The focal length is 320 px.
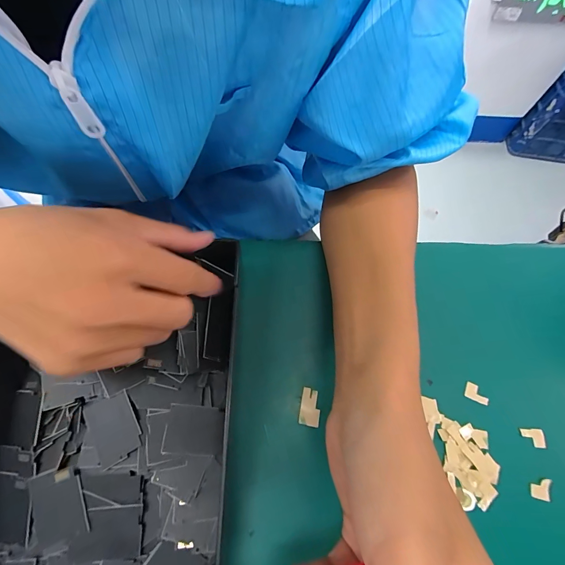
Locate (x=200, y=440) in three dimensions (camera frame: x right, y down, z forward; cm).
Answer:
(-5.6, 10.8, 21.8)

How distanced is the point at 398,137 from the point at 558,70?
55.45 inches

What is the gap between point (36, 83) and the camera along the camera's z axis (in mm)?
152

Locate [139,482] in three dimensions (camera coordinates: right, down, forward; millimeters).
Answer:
(-95, 132, 211)

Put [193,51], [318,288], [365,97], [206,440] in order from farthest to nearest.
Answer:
[318,288] → [206,440] → [365,97] → [193,51]

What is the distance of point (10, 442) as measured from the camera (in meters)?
0.214

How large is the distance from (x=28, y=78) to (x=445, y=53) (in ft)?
0.764

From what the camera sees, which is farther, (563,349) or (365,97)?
(563,349)

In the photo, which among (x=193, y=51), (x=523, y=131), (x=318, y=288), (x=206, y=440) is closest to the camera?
(x=193, y=51)

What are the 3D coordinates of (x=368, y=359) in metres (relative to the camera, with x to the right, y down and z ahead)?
(0.050, 0.045, 0.186)

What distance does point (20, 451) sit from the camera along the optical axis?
0.208 m

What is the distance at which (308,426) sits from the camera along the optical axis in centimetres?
24.7

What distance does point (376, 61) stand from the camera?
7.07 inches

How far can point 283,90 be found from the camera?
0.213 metres

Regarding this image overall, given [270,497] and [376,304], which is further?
[270,497]

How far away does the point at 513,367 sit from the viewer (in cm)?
64.3

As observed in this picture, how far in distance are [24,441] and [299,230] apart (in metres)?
0.322

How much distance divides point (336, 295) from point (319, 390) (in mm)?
79

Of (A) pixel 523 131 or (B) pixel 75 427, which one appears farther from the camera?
(A) pixel 523 131

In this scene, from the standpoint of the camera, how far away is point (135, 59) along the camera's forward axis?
0.517 feet

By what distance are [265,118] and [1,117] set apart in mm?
156

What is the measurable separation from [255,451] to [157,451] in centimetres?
7.1

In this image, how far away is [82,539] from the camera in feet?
0.642
